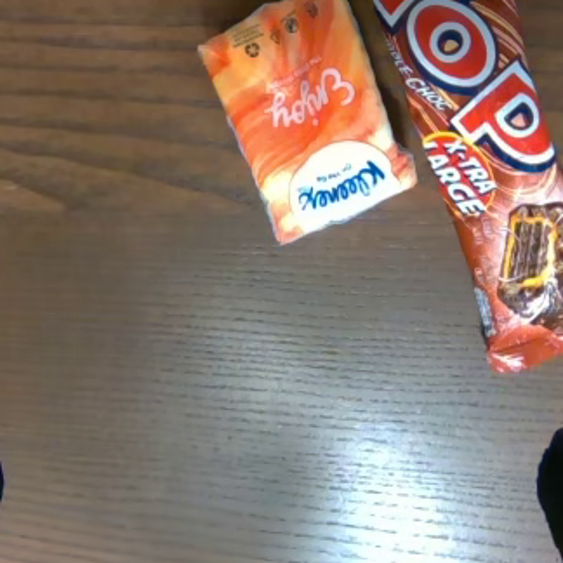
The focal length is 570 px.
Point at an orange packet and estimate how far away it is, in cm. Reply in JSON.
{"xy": [289, 68], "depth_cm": 18.3}
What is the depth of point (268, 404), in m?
0.237
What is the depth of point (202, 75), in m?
0.215
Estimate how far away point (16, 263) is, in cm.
24.0
